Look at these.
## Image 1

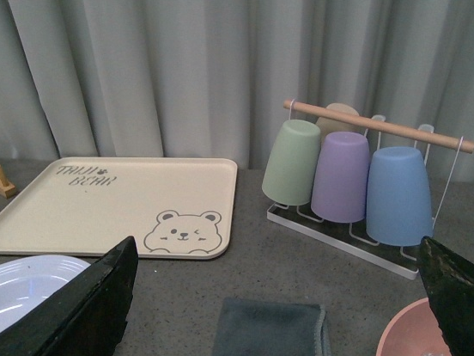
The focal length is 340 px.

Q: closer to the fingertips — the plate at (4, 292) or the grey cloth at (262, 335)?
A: The grey cloth
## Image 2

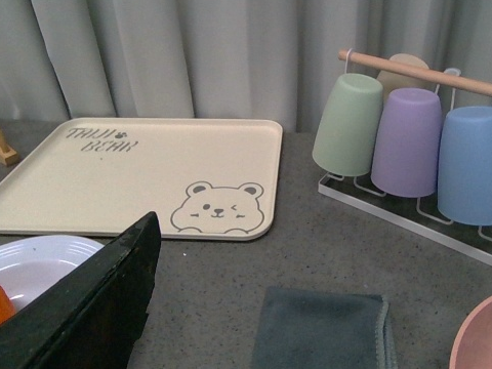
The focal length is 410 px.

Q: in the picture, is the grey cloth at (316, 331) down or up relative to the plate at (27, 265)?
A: Down
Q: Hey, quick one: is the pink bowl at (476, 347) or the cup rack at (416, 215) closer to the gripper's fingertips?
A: The pink bowl
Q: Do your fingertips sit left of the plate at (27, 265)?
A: No
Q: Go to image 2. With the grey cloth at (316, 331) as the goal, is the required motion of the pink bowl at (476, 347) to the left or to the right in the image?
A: Left
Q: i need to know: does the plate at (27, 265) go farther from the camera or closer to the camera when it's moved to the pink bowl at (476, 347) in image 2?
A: Closer
